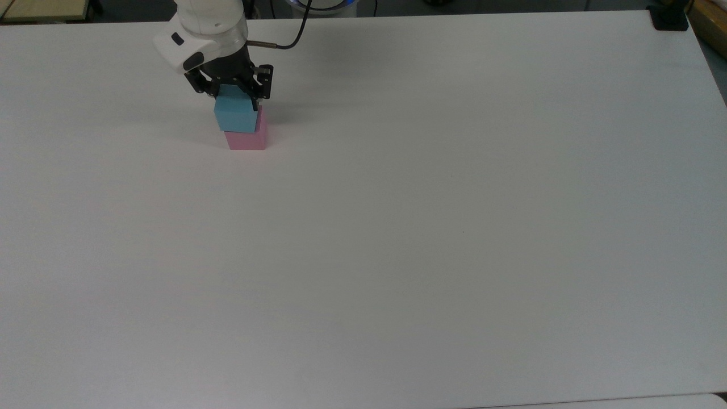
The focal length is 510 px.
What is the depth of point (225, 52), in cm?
71.0
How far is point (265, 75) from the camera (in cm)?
80.0
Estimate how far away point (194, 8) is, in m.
0.633
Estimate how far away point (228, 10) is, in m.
0.658
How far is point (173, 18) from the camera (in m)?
0.692
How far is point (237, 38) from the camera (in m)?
0.703
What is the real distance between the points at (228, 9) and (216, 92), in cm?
22.5
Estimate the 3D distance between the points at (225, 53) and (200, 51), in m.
0.038
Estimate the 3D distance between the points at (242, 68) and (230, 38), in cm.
8.0
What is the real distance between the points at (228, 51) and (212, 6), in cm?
8.6
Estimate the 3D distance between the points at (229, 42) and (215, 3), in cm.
7.5
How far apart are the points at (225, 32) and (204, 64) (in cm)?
9.1
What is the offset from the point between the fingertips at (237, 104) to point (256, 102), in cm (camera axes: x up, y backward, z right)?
-0.1, 2.0, 3.7
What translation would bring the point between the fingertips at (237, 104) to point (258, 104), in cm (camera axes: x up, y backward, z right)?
-0.4, 1.5, 3.9
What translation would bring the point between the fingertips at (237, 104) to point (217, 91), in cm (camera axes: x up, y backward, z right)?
1.6, 2.9, -2.7
